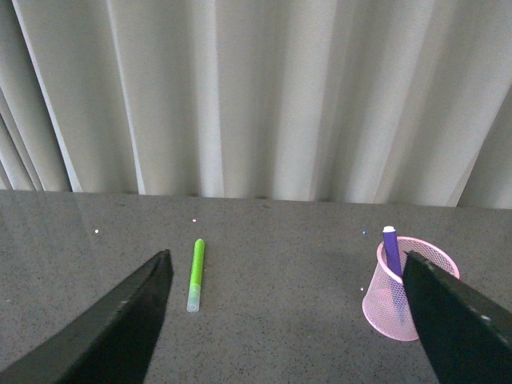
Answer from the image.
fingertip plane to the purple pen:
23 centimetres.
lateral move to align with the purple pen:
15 centimetres right.
